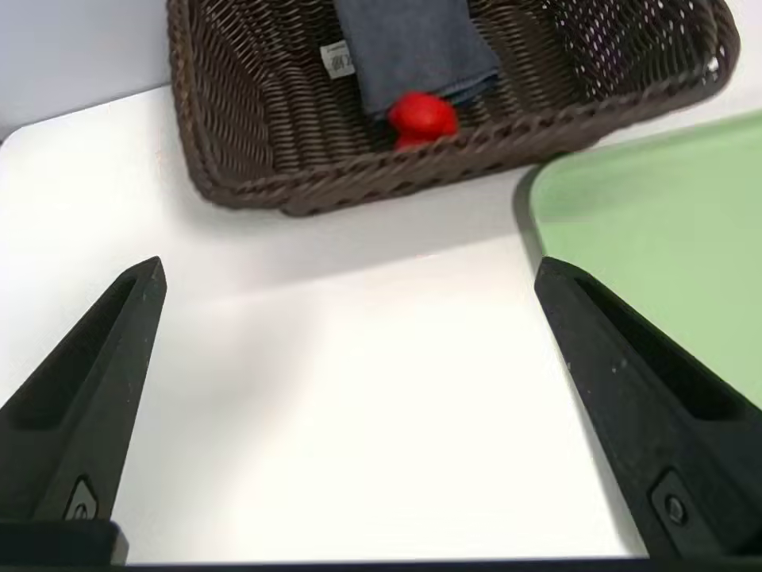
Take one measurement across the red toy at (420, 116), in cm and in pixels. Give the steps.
Physical size ≈ 4.1 cm
Edges: (391, 125), (453, 108)
Size in pixels = √((453 - 391)² + (125 - 108)²) = 64 px
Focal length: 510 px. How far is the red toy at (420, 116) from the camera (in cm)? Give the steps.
Distance from the camera = focal length · physical size / size in pixels = 510 · 4.1 / 64 = 32.7 cm
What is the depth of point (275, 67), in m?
0.41
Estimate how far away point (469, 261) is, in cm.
35.2
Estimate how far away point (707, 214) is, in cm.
32.6
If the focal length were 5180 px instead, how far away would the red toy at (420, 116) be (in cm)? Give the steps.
Distance from the camera = focal length · physical size / size in pixels = 5180 · 4.1 / 64 = 331.8 cm
